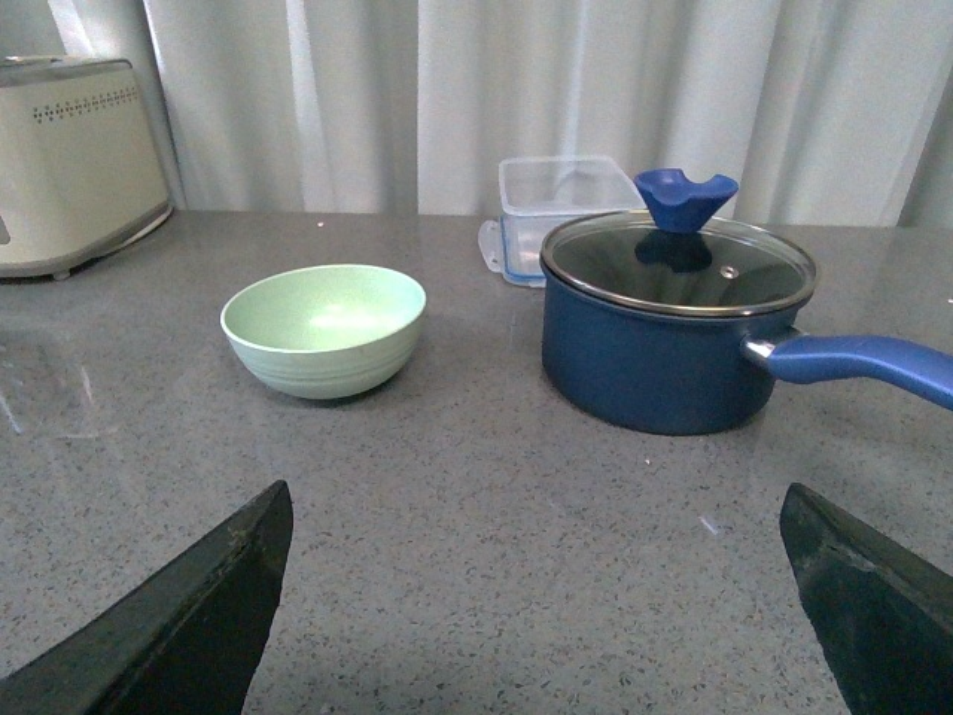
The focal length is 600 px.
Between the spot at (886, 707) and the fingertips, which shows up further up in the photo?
the fingertips
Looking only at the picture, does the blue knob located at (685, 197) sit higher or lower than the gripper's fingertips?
higher
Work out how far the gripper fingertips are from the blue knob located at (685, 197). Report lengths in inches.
11.3 in
